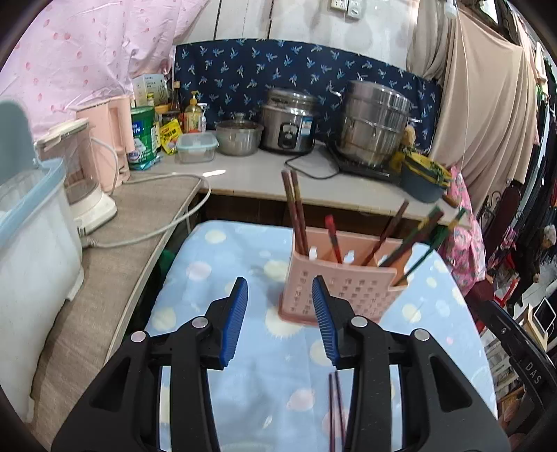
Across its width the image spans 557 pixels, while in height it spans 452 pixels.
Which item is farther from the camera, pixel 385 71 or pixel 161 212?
pixel 385 71

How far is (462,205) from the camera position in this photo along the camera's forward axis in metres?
0.774

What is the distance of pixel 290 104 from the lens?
711mm

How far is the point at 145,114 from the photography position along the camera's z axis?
0.506 m

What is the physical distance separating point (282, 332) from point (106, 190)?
1.772 feet

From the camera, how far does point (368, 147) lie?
708mm

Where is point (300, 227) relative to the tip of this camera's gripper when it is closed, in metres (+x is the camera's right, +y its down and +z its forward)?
(0.028, -0.032, 0.143)

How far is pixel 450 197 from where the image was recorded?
2.541 feet

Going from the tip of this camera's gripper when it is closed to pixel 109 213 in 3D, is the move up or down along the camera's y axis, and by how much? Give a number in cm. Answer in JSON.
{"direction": "up", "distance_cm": 6.0}

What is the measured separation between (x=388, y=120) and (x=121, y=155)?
85.9 centimetres

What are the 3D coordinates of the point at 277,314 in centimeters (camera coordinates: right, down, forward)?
(-0.3, 14.8, 33.2)

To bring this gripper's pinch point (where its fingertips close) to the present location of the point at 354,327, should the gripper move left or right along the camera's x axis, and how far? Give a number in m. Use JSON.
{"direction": "right", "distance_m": 0.029}

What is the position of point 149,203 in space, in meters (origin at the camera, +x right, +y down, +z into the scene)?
(-0.295, -0.049, 0.422)

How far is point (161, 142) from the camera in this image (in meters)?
0.736

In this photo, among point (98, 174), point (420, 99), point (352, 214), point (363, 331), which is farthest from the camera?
point (420, 99)

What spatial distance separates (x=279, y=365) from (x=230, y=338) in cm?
24.3

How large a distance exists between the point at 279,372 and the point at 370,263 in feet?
0.699

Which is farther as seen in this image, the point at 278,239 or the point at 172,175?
the point at 172,175

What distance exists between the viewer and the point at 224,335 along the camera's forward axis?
7.1cm

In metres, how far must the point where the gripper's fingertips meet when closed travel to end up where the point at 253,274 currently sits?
0.274

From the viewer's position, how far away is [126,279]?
262mm

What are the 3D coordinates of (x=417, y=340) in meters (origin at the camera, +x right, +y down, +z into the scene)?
(0.052, 0.044, 0.060)

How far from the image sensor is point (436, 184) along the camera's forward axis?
63.3 cm

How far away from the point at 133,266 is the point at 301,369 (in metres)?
0.306

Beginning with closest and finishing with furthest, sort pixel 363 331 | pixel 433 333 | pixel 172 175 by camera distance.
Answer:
pixel 363 331 < pixel 433 333 < pixel 172 175

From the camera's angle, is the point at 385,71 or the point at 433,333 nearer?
the point at 433,333

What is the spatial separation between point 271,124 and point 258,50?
44.8cm
